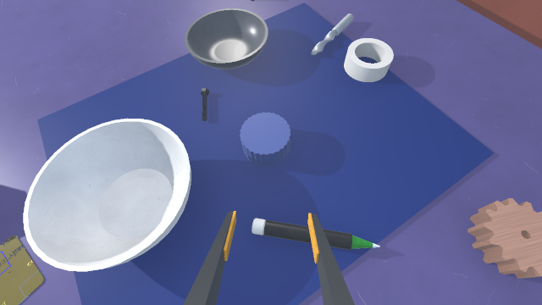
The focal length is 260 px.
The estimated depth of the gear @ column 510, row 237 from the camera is 7 in.
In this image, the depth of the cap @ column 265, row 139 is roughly 9 in.
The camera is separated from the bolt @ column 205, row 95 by 11 in.
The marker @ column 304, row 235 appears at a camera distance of 8 in.
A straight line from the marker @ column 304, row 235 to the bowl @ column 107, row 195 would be 7 in long.
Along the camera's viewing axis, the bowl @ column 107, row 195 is 9 in out.
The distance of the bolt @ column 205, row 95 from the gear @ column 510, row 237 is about 11 in.
